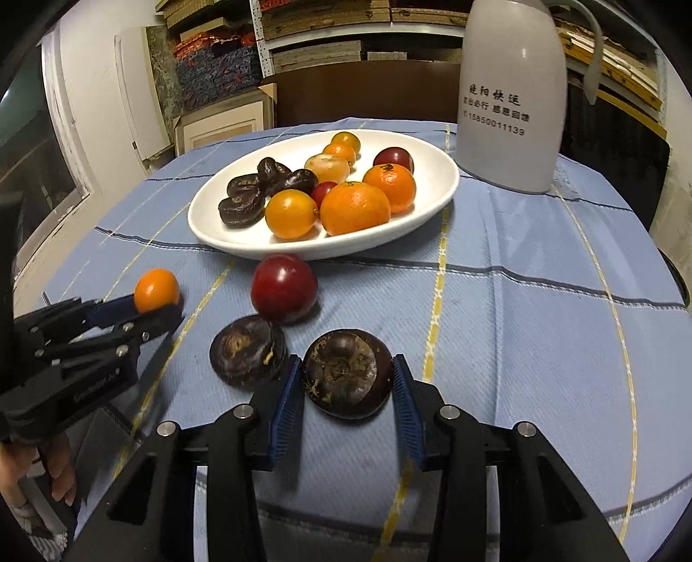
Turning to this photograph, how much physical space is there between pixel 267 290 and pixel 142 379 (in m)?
0.115

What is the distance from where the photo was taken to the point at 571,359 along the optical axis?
116 mm

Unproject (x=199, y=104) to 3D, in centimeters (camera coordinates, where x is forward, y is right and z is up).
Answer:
(101.3, -81.2, 104.2)

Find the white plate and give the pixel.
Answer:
(433, 195)

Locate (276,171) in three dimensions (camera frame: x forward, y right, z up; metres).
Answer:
(0.231, -0.069, 0.119)

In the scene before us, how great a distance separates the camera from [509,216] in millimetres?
212

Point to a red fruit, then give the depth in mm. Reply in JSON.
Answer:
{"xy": [284, 288], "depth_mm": 135}

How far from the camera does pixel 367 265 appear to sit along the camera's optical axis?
7.27 inches

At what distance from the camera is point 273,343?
125 mm

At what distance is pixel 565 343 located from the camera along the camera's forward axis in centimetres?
12.4

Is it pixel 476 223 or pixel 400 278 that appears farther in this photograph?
pixel 476 223

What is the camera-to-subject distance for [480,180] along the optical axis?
0.874 ft

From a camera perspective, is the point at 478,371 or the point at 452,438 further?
the point at 478,371

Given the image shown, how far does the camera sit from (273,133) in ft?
1.515

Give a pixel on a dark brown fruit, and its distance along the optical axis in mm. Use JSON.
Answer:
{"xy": [347, 373], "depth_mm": 109}

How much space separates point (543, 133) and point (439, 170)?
5.36 inches

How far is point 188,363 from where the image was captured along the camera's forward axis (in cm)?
14.3

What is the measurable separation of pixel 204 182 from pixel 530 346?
1.451 ft

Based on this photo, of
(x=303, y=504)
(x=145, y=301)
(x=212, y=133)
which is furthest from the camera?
(x=212, y=133)

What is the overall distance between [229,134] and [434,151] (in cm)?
115.3
